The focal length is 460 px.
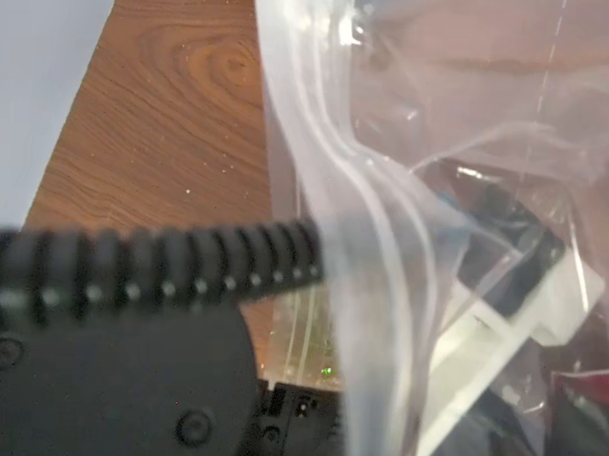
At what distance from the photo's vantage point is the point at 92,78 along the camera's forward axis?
513 millimetres

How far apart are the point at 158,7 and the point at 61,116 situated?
156 millimetres

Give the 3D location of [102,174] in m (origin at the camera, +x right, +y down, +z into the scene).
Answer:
(-0.183, -0.048, 0.474)

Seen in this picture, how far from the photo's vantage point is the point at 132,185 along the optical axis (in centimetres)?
44.8

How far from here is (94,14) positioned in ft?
1.80

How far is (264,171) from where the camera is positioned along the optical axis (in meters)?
0.37

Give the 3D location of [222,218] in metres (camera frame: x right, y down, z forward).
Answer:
(-0.060, -0.008, 0.381)

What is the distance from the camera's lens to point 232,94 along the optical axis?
40.9 cm

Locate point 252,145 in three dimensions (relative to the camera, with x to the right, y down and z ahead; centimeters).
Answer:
(-3.8, -6.3, 38.3)

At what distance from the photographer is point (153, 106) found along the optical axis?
458mm

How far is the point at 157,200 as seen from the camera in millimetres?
425

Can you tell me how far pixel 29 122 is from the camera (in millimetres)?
550

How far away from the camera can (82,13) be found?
1.801ft
